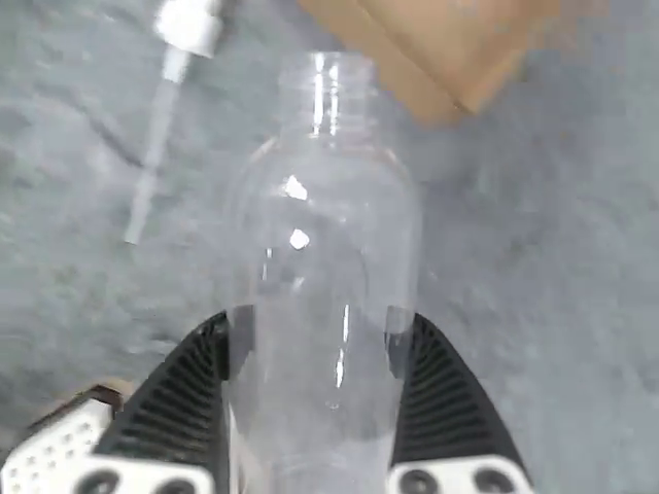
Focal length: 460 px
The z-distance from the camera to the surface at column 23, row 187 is 231 mm.
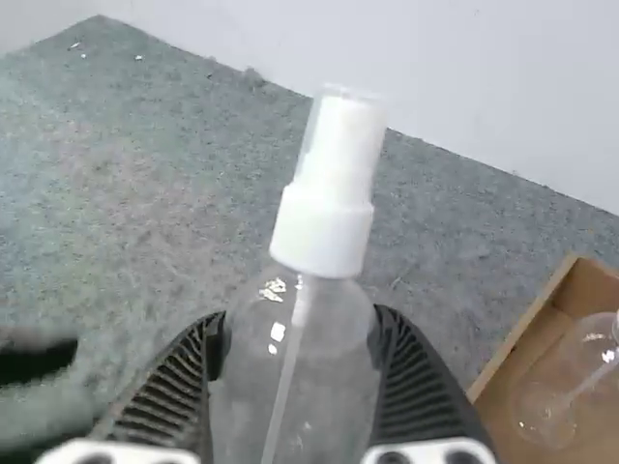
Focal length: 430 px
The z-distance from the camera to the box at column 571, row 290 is 388 mm.
